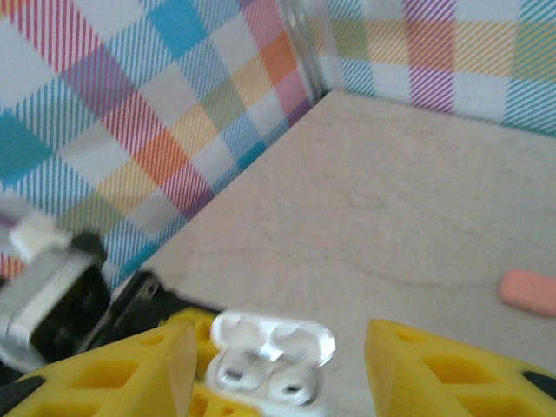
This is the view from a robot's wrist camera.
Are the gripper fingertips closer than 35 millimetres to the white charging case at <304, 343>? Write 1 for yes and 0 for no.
0
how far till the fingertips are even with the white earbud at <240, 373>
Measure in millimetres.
40 millimetres
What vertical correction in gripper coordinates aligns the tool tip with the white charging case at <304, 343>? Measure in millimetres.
down by 55 millimetres
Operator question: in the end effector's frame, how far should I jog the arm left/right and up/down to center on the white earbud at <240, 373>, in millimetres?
left by 17 millimetres / down by 66 millimetres
